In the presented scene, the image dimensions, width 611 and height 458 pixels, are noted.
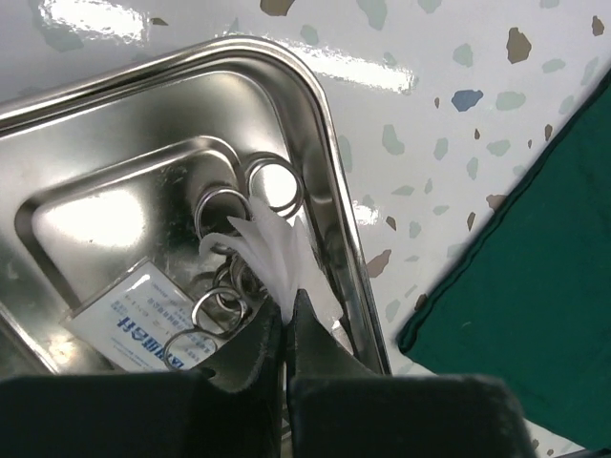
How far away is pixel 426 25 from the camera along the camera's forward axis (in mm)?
174

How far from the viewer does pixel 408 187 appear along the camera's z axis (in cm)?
20.5

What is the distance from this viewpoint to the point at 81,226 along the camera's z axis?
15.6 centimetres

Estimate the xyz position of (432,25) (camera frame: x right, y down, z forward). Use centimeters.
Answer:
(5.7, -9.8, 17.5)

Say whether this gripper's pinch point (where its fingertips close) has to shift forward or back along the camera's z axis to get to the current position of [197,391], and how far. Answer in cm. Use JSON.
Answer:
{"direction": "back", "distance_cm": 11.5}

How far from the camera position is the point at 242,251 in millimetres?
142

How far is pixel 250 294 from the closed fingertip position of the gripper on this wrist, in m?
0.04

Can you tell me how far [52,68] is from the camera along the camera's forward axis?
134mm

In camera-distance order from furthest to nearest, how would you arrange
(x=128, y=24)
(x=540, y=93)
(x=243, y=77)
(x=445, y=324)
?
(x=445, y=324), (x=540, y=93), (x=243, y=77), (x=128, y=24)

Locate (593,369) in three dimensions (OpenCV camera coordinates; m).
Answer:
(0.268, 0.131, 0.350)

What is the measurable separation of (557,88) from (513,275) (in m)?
0.12

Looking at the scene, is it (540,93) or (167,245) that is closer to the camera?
(167,245)

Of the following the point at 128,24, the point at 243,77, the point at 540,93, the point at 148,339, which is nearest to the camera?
the point at 128,24

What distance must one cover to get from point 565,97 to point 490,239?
9.4 cm

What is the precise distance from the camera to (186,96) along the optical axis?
0.15m

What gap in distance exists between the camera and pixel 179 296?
17.9 cm

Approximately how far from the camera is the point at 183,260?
0.18 m

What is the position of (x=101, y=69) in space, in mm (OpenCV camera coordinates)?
(-79, -61, 139)

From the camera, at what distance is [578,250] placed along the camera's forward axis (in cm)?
27.1

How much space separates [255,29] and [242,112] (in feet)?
0.11

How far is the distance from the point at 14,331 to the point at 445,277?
9.14 inches

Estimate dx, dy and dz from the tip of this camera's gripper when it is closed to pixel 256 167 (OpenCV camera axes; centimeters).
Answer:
(-1.7, -5.4, 2.1)

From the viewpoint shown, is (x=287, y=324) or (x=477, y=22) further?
(x=477, y=22)

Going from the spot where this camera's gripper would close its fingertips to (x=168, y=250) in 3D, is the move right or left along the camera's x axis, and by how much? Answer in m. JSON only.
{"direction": "left", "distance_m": 0.058}

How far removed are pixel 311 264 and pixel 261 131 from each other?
0.216ft

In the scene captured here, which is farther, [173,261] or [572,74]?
[572,74]

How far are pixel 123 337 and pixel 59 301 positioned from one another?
1.26 inches
